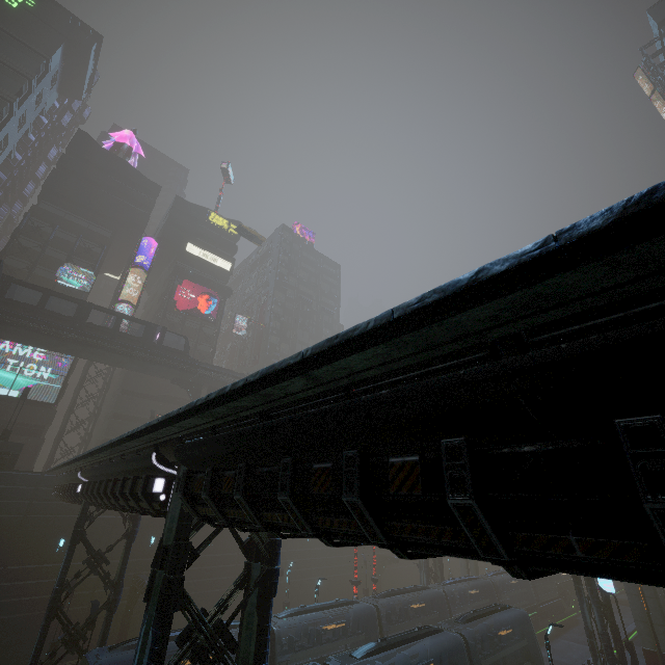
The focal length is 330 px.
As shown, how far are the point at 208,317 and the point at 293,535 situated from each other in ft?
157

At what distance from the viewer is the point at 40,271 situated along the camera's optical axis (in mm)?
40125

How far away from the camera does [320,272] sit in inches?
2931

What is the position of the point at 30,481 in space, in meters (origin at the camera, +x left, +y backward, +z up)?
(23.06, -25.41, -11.39)

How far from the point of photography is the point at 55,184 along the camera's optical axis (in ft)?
142

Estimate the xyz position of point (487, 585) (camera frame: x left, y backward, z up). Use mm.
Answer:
(-14877, -31844, -24231)

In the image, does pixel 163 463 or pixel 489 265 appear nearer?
pixel 489 265

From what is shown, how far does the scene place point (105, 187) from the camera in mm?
48094

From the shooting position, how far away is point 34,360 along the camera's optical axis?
35906 mm

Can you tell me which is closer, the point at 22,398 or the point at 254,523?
the point at 254,523

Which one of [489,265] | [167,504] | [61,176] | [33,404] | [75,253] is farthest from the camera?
[61,176]

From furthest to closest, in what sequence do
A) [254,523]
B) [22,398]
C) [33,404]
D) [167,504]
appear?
[33,404] → [22,398] → [167,504] → [254,523]

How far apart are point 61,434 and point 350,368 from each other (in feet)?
147

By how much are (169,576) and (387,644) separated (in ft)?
42.0

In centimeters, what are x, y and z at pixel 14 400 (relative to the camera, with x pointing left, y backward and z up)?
(3352, -3500, -716)

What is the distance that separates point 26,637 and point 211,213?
55.0 metres

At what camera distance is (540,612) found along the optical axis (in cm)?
3522

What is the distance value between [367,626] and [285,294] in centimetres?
5017

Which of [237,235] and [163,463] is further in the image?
[237,235]

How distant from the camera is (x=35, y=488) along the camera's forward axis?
2577 cm

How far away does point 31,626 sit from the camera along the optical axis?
912 inches

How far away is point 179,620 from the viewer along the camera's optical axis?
28891 millimetres

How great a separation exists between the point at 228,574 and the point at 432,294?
130 ft
